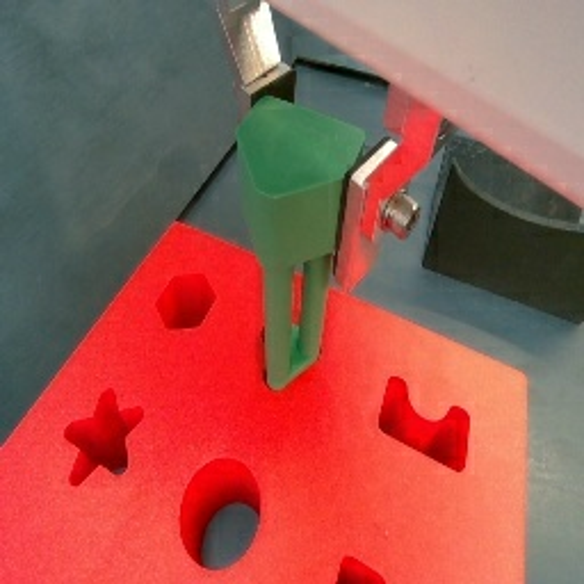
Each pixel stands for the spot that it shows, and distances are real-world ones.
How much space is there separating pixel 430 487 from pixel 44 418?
0.189 metres

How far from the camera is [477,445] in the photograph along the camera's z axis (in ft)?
0.557

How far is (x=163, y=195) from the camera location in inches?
12.33

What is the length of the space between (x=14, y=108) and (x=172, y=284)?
0.146 m

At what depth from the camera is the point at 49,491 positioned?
0.162m

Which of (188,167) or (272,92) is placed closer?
(272,92)

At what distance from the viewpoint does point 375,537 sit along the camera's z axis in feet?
0.495

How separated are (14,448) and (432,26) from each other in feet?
0.697

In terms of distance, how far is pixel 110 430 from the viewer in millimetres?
194

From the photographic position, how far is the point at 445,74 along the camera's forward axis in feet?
0.205

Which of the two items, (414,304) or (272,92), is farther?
(414,304)

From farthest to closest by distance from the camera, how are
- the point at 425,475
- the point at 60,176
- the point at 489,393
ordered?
the point at 60,176 > the point at 489,393 > the point at 425,475

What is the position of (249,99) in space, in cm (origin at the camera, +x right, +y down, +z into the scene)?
(-1.3, -5.3, 13.0)

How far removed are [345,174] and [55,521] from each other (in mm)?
164

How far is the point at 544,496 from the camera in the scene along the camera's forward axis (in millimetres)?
206

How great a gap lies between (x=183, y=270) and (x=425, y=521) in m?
0.169

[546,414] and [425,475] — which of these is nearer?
[425,475]

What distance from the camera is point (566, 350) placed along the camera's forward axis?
254 millimetres

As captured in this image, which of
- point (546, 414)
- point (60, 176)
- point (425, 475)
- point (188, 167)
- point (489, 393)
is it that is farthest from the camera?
point (188, 167)

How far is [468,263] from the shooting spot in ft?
0.904

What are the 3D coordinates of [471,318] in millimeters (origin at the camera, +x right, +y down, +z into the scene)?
(141, 14, 270)

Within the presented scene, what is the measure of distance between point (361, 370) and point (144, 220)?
0.676 ft

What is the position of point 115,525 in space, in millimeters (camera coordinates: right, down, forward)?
(-74, 76, 154)
